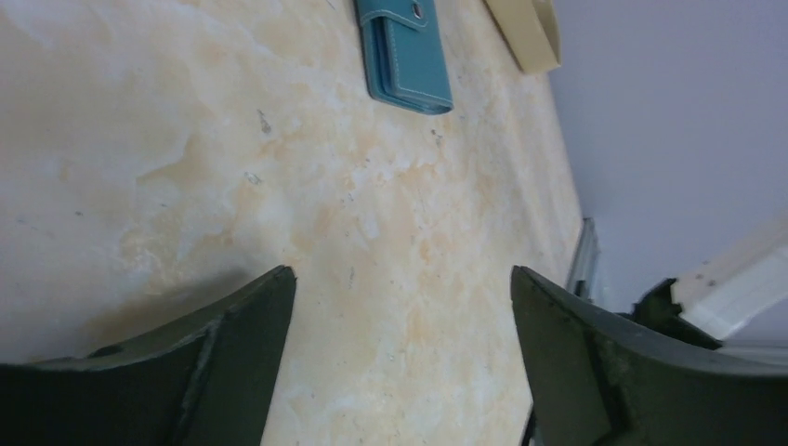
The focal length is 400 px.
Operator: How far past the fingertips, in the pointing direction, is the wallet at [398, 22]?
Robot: 16.1 cm
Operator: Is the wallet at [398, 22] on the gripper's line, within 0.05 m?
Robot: Yes
